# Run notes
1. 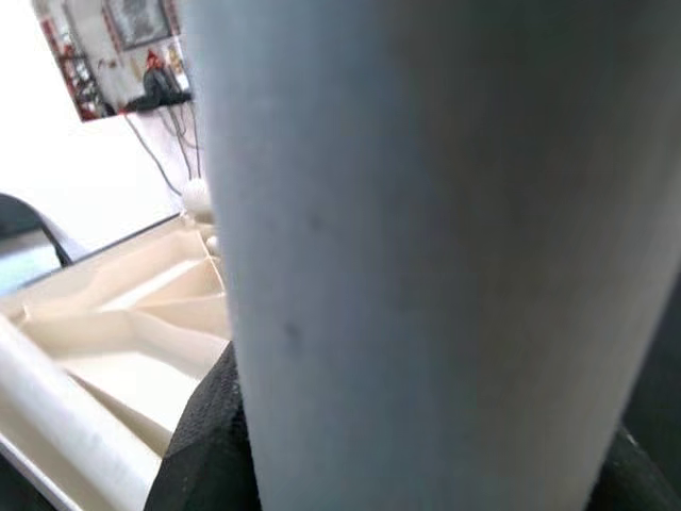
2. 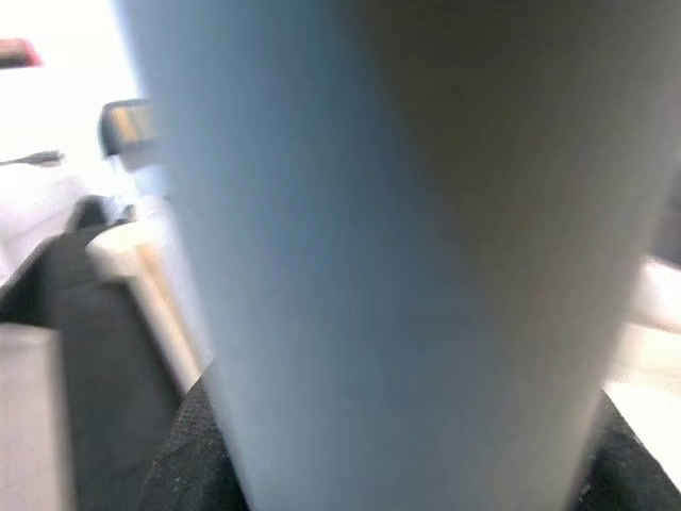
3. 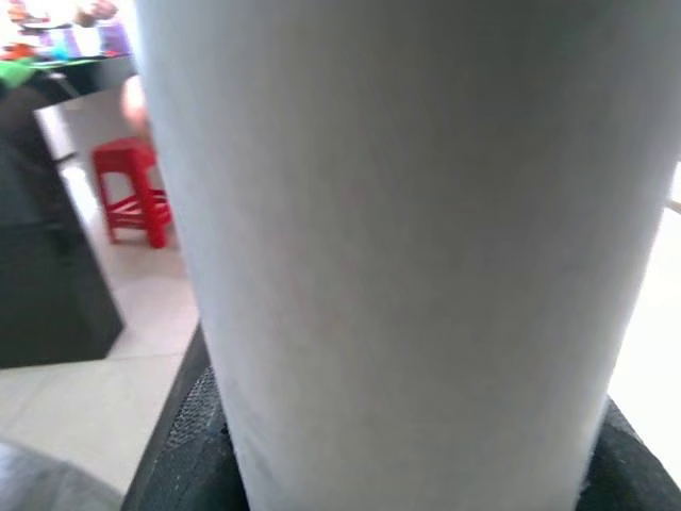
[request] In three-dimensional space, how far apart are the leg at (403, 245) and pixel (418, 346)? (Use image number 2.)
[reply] 13 millimeters
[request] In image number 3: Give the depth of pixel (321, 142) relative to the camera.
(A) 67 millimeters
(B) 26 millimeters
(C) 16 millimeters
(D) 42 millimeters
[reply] (D)
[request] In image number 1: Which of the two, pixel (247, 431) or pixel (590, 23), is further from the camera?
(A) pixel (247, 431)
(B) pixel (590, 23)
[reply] (A)
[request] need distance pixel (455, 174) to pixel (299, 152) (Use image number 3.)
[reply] 15 millimeters
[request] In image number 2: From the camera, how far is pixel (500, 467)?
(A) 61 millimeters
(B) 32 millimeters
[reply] (A)
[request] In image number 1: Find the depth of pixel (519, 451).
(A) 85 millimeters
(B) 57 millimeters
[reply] (B)
